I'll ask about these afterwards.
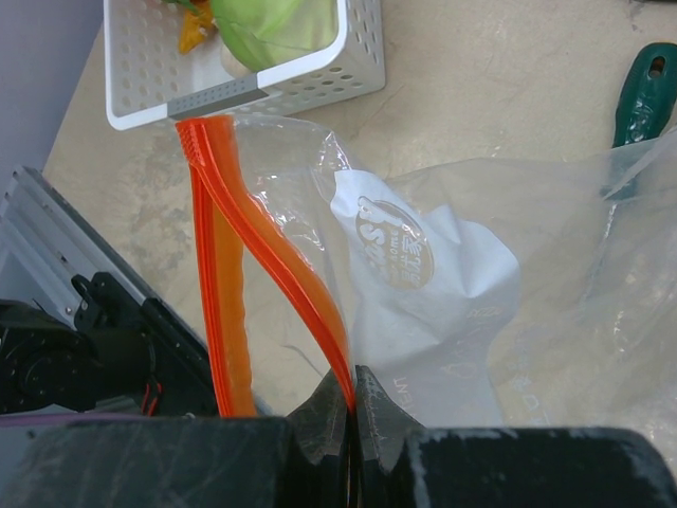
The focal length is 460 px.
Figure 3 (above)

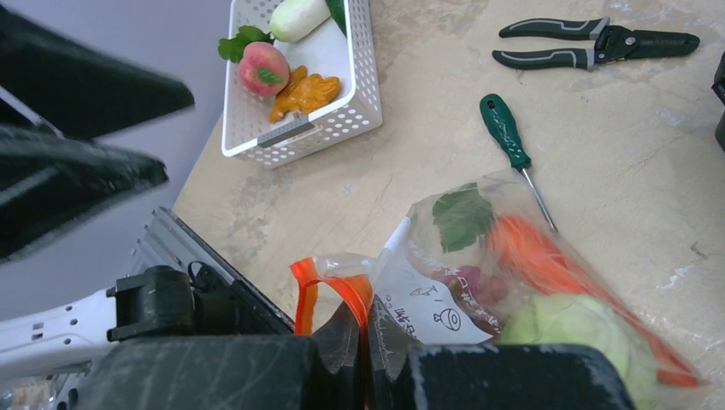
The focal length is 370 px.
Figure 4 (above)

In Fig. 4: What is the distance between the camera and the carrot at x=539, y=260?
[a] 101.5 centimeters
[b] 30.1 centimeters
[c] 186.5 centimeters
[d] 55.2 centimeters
b
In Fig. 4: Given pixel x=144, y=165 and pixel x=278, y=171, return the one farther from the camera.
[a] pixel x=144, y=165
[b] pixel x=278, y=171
b
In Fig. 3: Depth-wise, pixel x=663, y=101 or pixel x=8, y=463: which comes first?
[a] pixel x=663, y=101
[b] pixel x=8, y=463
a
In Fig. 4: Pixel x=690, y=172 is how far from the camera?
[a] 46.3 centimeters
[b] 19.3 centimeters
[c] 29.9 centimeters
c
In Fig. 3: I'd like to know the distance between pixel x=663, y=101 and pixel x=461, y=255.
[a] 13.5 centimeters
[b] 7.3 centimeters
a
